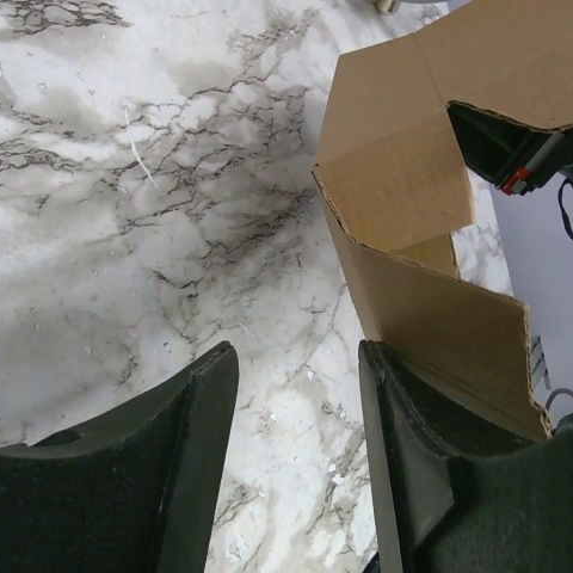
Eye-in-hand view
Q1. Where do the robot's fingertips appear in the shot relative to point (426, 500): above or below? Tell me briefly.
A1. In the shot, the robot's fingertips are above point (426, 500).

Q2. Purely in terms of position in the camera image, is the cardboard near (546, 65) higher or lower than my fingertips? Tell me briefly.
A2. In the camera image, the cardboard near (546, 65) appears higher than the fingertips.

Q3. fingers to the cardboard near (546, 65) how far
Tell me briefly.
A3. Looks like 10.7 cm.

